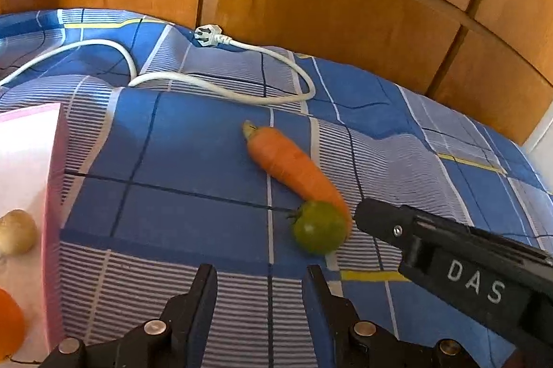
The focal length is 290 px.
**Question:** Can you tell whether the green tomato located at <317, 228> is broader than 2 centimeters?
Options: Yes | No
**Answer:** Yes

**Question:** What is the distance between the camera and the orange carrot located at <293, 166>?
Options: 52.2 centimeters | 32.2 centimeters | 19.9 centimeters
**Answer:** 19.9 centimeters

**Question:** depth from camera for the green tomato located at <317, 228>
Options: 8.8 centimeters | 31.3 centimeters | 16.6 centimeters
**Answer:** 16.6 centimeters

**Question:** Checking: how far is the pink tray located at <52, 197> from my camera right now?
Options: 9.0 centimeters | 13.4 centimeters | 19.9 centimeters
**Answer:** 13.4 centimeters

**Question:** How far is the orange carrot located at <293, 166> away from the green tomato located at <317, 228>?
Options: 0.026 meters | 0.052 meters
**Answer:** 0.052 meters

